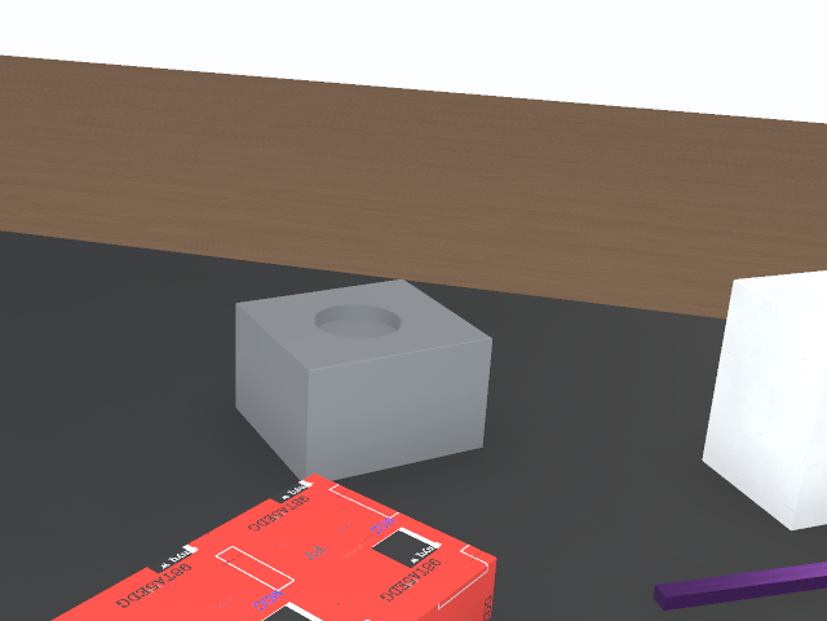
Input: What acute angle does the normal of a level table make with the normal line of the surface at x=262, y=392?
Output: 90°
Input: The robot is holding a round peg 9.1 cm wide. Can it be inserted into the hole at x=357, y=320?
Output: no
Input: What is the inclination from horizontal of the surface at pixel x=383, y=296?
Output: 0°
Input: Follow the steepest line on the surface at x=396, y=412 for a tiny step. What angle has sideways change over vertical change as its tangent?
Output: 0°
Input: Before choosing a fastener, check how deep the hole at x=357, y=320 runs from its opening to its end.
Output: 0.9 cm
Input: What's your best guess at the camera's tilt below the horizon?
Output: 22°
